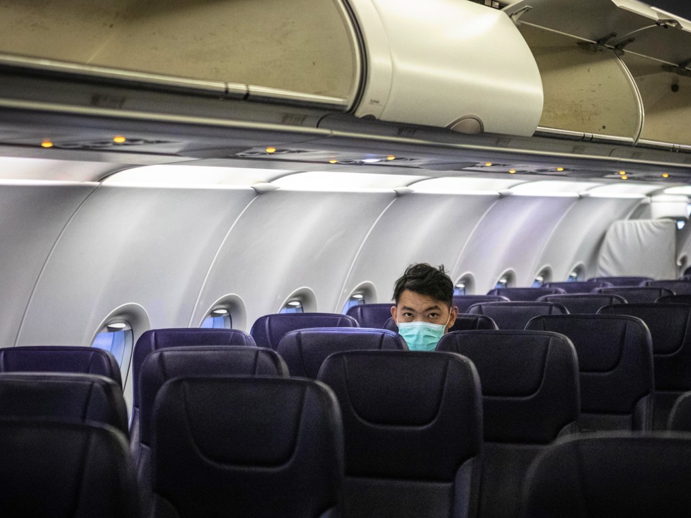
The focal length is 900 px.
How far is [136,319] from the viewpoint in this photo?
23.9 ft

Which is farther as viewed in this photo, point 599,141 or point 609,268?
point 609,268

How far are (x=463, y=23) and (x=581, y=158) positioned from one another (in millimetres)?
3140

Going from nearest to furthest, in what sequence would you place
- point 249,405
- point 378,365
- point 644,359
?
point 249,405
point 378,365
point 644,359

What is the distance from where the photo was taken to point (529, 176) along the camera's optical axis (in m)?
10.1

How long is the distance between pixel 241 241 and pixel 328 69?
146 inches

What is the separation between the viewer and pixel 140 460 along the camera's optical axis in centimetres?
403

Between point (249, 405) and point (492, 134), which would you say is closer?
point (249, 405)

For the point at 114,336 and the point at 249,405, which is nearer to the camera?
the point at 249,405

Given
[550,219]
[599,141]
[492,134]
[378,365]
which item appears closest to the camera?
[378,365]

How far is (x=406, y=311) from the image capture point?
16.9 feet

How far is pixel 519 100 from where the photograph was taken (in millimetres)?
6062

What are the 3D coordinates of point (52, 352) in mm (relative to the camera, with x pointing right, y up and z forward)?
(-1361, -437, 4255)

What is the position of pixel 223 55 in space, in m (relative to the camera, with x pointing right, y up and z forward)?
(-0.66, 1.10, 4.92)

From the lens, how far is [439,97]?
5309 mm

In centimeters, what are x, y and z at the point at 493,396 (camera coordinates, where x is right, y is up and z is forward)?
(67, -63, 410)

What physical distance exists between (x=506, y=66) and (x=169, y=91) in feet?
9.18

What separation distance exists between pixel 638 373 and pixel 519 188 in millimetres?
7794

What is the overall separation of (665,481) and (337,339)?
2.54 metres

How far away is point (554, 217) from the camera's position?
1481 centimetres

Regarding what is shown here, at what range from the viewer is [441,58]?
5.27 metres

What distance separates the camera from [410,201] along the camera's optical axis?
10457 mm

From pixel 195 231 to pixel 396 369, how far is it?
455 centimetres
